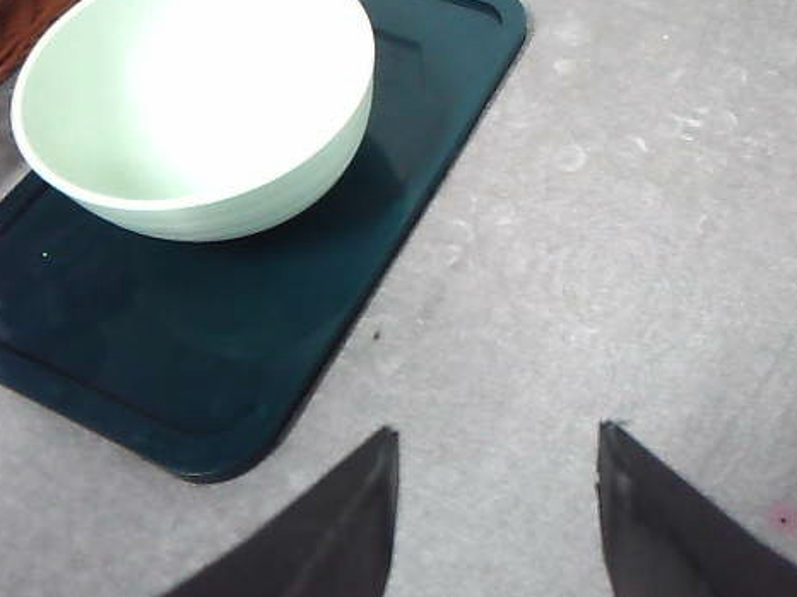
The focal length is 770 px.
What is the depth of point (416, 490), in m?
0.267
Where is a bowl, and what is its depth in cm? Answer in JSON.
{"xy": [190, 88], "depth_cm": 33.9}
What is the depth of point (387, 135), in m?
0.346
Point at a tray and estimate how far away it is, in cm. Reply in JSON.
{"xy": [190, 353], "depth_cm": 29.2}
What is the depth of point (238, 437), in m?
0.270
